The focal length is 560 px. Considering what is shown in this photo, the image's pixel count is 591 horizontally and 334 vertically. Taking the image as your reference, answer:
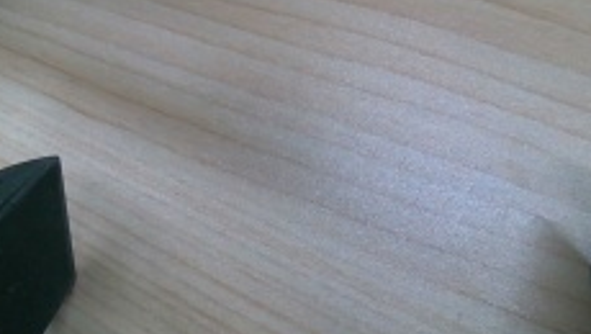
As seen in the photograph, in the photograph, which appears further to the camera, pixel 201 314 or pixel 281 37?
pixel 281 37

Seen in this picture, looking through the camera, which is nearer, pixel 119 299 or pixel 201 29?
pixel 119 299

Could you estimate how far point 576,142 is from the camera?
109 millimetres

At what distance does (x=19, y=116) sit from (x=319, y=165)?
0.198ft

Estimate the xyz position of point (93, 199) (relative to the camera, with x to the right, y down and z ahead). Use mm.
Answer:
(-37, 6, 102)

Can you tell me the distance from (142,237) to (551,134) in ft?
0.261

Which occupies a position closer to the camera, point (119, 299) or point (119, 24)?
point (119, 299)

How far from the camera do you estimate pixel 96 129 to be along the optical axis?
108mm

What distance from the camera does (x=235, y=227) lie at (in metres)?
0.101

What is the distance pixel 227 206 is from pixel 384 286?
3.1 cm

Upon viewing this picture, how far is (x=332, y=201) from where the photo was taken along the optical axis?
4.06 inches

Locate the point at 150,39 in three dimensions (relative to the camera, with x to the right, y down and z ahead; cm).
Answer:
(-3.1, -2.7, 11.7)

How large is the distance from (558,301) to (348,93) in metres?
0.053

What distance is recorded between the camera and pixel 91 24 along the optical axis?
0.119 meters

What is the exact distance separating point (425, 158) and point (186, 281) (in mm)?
49

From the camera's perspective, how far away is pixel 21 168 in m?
0.075

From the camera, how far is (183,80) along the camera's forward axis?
4.45 inches

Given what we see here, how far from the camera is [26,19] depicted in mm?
119

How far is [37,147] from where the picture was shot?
10.6cm

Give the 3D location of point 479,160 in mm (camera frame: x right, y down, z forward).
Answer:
(35, -1, 107)

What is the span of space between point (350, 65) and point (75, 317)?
0.070m
